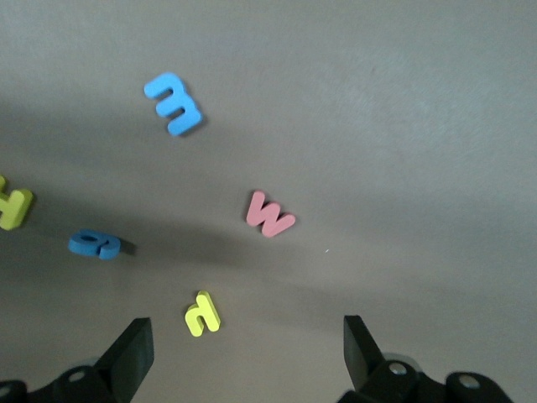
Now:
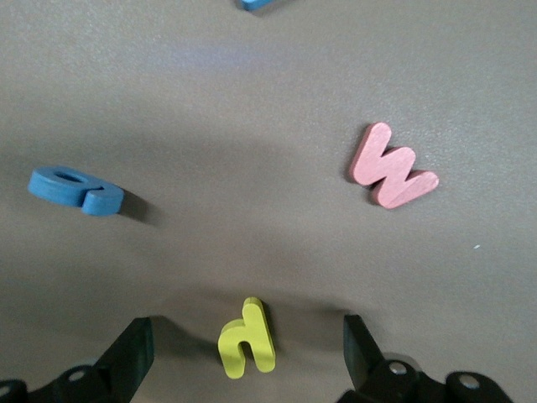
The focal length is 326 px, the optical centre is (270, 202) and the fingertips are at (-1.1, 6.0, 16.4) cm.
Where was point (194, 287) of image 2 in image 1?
[167, 288]
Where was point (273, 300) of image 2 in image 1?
[213, 290]
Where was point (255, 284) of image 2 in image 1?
[202, 282]
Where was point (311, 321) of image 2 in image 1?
[238, 299]
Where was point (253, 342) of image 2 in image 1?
[205, 315]
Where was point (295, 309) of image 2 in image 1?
[227, 294]
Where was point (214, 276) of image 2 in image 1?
[178, 281]
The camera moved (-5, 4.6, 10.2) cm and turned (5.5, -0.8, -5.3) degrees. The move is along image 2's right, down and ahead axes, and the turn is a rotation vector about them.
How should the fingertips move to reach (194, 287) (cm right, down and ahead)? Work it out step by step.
Same point in image 1: (167, 288)
Lens distortion: small
With the camera's turn undone = (167, 288) rotated by (-5.5, 0.8, 5.3) degrees = (160, 312)
Parallax in x = 160 - 194 = -34 px
Pixels from centre = 160 - 270 = -110 px
Depth = (focal length · move right - pixels from centre · move ahead) / parallax = (326 · (-5) - (-110) · 10.2) / (-34) = (-1630 - (-1122)) / (-34) = -508 / (-34) = 14.9 cm
Right of the camera = (x - centre x) · depth / focal length = (194 - 270) · 14.9 / 326 = -3.5 cm
Down from the camera = (y - centre y) · depth / focal length = (287 - 202) · 14.9 / 326 = 3.9 cm
From the fingertips = (right, down, depth) - fingertips = (-3.5, 3.9, 14.9) - (-1.1, 6.0, 16.4) = (-2.4, -2.1, -1.5) cm
Would the fingertips close on that exact spot? no
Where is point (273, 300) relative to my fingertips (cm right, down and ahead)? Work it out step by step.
Same point in image 1: (213, 290)
Lens distortion: small
With the camera's turn undone = (213, 290) rotated by (-5.5, 0.8, 5.3) degrees = (206, 319)
Parallax in x = 206 - 273 = -67 px
Pixels from centre = 206 - 270 = -64 px
Depth = (focal length · move right - pixels from centre · move ahead) / parallax = (326 · (-5) - (-64) · 10.2) / (-67) = (-1630 - (-652.8)) / (-67) = -977.2 / (-67) = 14.6 cm
Right of the camera = (x - centre x) · depth / focal length = (273 - 270) · 14.6 / 326 = 0.1 cm
Down from the camera = (y - centre y) · depth / focal length = (300 - 202) · 14.6 / 326 = 4.4 cm
From the fingertips = (right, down, depth) - fingertips = (0.1, 4.4, 14.6) - (-1.1, 6.0, 16.4) = (1.2, -1.6, -1.8) cm
Would the fingertips close on that exact spot? maybe
